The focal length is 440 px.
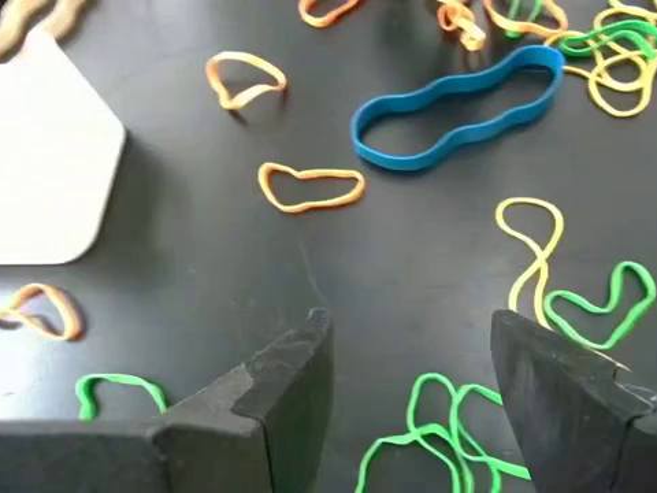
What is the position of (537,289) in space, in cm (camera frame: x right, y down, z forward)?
(12.1, 2.5, 24.5)

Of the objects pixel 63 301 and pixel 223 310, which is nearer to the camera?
pixel 223 310

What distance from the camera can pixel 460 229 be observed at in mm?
271

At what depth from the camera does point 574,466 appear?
0.064 meters

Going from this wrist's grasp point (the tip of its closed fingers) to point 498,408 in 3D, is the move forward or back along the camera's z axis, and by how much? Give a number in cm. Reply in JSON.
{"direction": "forward", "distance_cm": 12.1}

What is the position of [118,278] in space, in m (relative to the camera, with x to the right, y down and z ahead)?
(-0.142, 0.022, 0.317)

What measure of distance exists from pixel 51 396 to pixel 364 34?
33.5cm

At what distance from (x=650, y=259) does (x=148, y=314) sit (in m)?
0.311

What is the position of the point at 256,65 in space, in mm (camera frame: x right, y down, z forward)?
(-55, -141, 353)

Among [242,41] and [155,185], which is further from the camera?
[242,41]

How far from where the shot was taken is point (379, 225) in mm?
285

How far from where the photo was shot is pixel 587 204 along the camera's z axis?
257 millimetres

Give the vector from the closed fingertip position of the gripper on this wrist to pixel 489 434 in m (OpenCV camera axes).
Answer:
(0.064, 0.080, 0.118)

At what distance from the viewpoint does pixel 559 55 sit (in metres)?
0.283

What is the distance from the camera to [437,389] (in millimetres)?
240

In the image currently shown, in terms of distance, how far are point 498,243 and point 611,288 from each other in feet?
0.221

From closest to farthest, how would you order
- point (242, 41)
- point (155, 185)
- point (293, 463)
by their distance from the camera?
point (293, 463), point (155, 185), point (242, 41)

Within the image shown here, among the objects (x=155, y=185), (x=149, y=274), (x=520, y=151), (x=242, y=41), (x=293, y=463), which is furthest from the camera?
(x=242, y=41)

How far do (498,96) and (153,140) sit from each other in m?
0.260

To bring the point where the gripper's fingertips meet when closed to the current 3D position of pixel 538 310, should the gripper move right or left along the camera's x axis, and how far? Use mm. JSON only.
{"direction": "right", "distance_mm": 98}

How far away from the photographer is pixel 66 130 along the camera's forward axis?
1.003 feet

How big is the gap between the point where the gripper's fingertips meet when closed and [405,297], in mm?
158

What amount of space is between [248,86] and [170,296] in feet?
0.563

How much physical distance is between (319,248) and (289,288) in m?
0.032

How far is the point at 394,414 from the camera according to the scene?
0.792ft

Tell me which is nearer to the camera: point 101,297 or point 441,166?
point 441,166

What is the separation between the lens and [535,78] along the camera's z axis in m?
0.298
